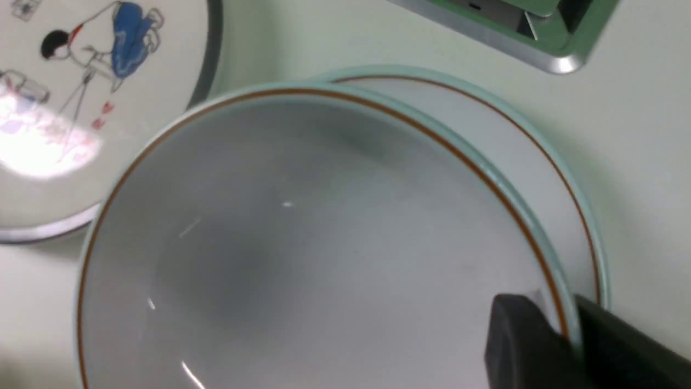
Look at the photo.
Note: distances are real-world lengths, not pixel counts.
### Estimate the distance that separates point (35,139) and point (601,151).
28.3cm

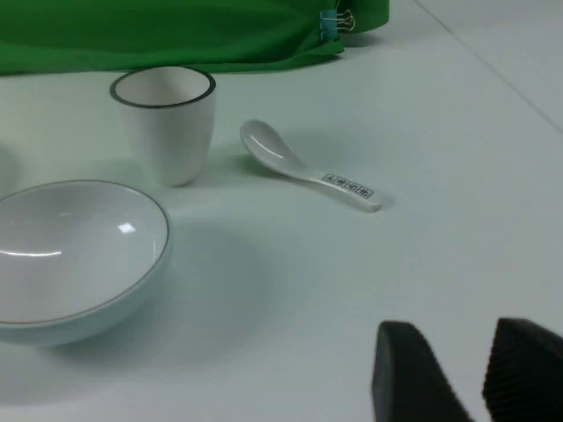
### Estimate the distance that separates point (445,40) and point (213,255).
48.6cm

